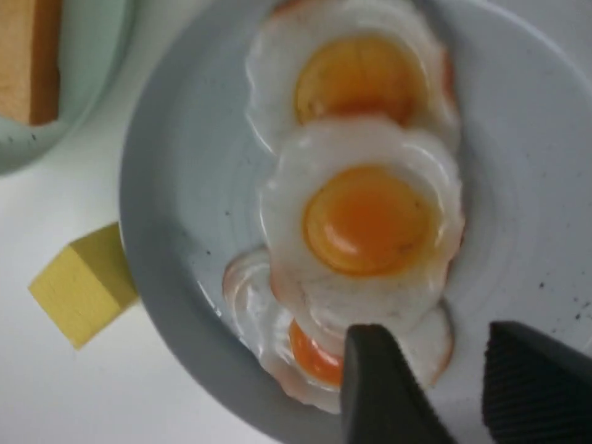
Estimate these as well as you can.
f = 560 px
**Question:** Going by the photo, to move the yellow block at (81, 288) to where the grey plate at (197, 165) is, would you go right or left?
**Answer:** right

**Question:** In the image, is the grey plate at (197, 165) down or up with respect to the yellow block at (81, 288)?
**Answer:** up

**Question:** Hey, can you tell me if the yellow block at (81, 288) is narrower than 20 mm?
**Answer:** no

